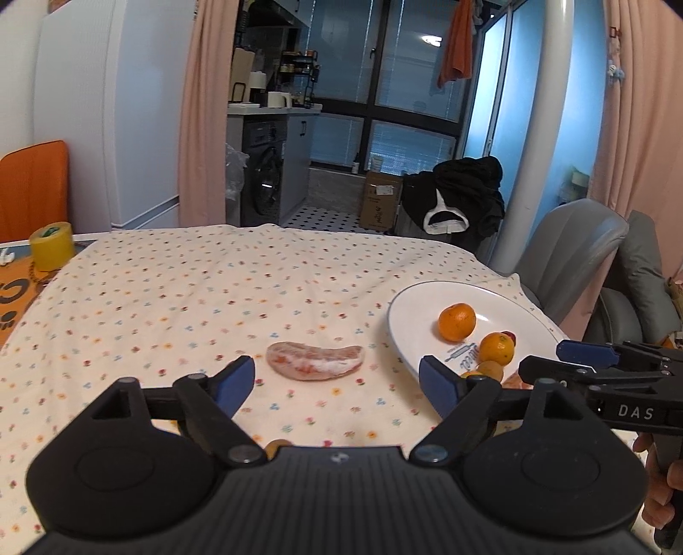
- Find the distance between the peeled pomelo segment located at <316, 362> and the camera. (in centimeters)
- about 25.8cm
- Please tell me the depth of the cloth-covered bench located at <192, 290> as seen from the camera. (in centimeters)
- about 34.9cm
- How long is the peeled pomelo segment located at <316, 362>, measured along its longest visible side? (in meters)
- about 0.084m
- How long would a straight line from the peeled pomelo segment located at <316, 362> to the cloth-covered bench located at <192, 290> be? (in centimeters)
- about 18.8cm
